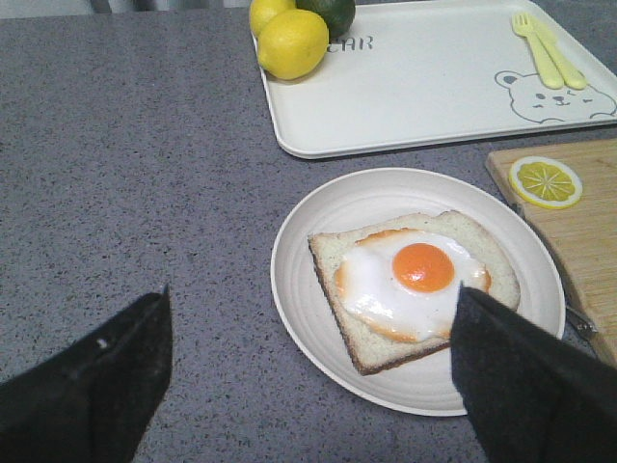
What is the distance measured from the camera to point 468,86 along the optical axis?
1.696 ft

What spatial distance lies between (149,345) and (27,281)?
1.010ft

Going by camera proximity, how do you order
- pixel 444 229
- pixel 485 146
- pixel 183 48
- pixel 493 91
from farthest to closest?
pixel 183 48
pixel 493 91
pixel 485 146
pixel 444 229

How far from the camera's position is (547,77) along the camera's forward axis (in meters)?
0.519

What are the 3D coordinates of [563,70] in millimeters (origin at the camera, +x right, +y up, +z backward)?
(283, 155, -530)

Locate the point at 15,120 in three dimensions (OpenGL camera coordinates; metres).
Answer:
(-0.286, 0.088, -0.465)

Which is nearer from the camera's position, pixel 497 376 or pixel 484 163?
pixel 497 376

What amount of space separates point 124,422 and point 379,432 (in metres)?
0.233

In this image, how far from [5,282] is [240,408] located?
7.79 inches

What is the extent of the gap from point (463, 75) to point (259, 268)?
1.097ft

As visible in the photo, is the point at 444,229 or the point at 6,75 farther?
the point at 6,75

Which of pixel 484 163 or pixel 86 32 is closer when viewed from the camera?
pixel 484 163

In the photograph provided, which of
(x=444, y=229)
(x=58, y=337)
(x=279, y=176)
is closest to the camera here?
(x=58, y=337)

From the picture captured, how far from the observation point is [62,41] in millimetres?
561

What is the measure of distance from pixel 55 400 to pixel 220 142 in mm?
397

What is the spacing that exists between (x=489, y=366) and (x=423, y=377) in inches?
9.01

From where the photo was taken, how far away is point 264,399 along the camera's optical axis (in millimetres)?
293

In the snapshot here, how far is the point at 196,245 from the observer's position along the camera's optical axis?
36.9cm

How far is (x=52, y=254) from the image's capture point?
361mm

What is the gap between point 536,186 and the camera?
39.4 centimetres

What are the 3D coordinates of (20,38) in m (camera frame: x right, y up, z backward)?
(-0.343, 0.204, -0.565)

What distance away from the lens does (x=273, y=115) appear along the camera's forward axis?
453 millimetres

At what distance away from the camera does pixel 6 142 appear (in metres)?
0.444
